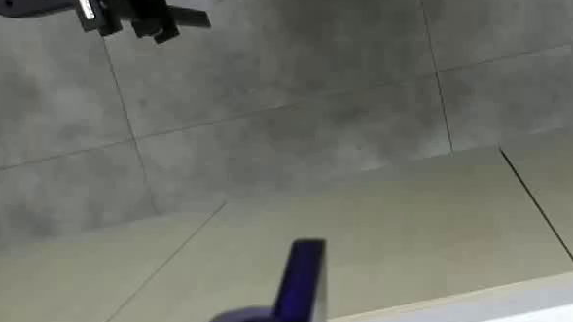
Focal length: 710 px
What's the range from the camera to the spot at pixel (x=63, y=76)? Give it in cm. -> 149.3 centimeters
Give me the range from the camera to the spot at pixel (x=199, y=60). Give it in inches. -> 56.4 inches
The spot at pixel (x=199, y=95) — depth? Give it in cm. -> 144.4 centimeters
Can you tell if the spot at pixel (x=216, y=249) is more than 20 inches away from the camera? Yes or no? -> Yes
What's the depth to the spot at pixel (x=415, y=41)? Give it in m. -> 1.348 meters
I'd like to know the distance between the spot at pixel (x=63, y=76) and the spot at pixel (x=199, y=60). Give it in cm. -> 27.6 centimeters
